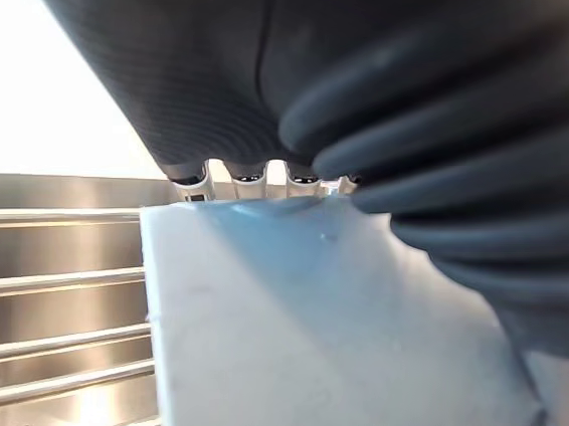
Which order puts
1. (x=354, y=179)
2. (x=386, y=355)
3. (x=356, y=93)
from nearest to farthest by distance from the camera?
1. (x=356, y=93)
2. (x=354, y=179)
3. (x=386, y=355)

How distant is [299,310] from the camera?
0.327ft

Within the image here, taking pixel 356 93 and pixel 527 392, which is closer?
pixel 356 93

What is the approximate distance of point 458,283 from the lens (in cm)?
7.5

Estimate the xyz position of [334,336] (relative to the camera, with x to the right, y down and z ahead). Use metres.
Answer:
(0.016, 0.040, 0.099)

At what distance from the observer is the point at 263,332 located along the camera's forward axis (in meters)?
0.095

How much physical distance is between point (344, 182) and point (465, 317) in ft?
0.204

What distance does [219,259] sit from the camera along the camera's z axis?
103mm

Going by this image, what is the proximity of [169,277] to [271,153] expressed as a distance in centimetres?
5.3

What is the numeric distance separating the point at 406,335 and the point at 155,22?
109mm

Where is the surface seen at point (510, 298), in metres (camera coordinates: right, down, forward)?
(0.048, 0.018, 0.065)

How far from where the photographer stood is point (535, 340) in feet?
0.243

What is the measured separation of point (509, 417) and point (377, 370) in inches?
1.52

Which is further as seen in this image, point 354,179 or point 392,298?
point 392,298

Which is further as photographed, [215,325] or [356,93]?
[215,325]

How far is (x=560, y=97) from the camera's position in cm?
4.8

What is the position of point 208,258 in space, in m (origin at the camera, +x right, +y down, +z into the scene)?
(-0.026, 0.015, 0.103)

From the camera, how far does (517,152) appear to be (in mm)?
51

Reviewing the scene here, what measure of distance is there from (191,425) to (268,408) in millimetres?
21

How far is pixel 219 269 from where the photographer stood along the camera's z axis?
4.00 inches

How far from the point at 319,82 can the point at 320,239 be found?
0.063m

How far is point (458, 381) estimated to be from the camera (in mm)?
96

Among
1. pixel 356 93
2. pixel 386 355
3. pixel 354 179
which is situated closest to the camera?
pixel 356 93
